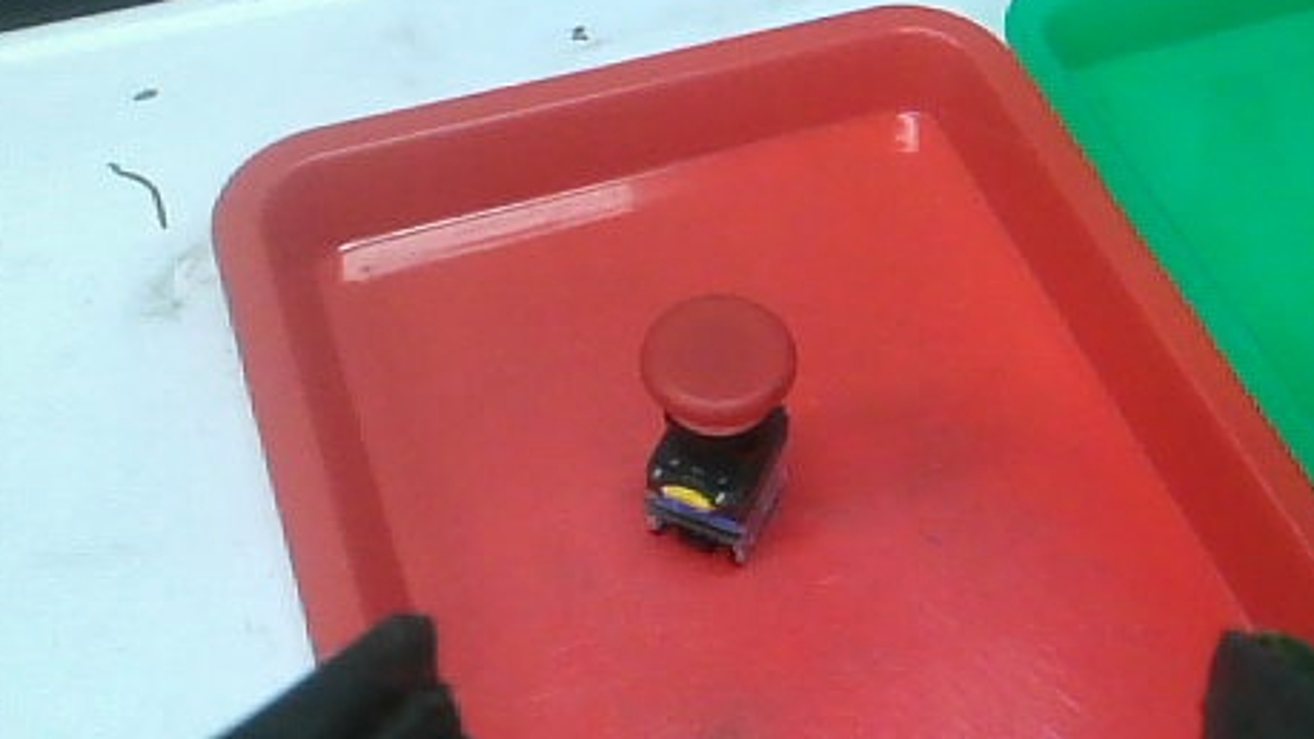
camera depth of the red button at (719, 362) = 0.339 m
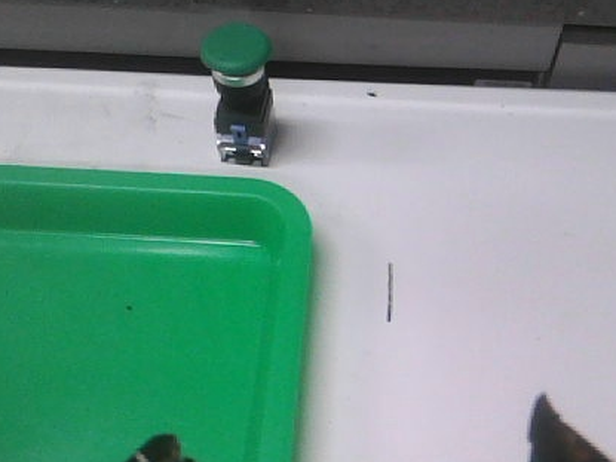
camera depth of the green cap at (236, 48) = 0.388 m
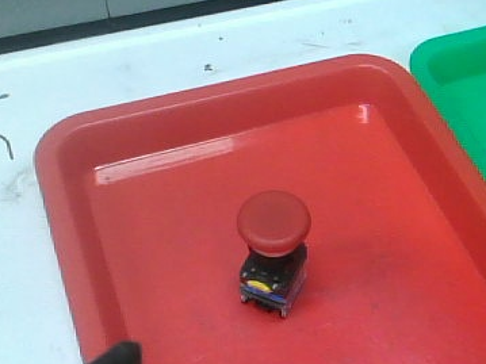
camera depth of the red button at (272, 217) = 0.341 m
